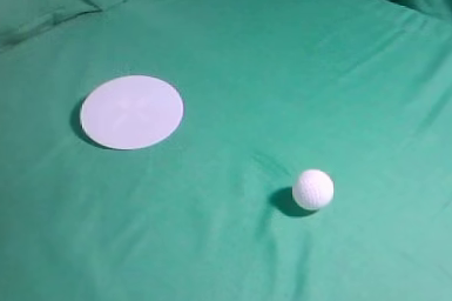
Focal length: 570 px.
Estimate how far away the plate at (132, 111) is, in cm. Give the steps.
Real size: about 12.3 cm
Opposite edges: (79, 112), (182, 112)
Size in pixels = 182 - 79 = 103 px
Depth = focal length * real size / size in pixels = 570 * 12.3 / 103 = 68.1 cm
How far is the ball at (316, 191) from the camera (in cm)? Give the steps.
Real size: about 4.1 cm
Opposite edges: (291, 191), (334, 191)
Size in pixels = 334 - 291 = 43 px
Depth = focal length * real size / size in pixels = 570 * 4.1 / 43 = 54.3 cm
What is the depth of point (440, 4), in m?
0.809
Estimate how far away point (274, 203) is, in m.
0.579
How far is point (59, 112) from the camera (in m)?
0.703
